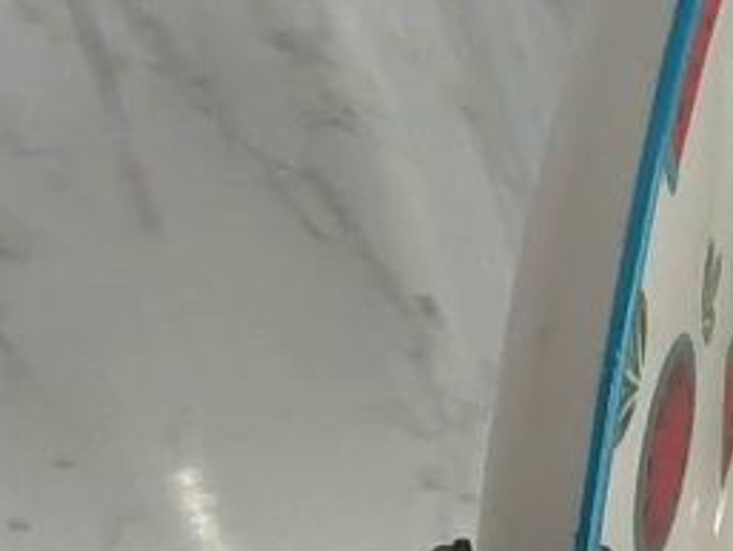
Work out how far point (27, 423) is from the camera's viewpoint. 12.8 in
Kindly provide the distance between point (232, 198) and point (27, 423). 4.3 in
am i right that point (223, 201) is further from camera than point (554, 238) Yep
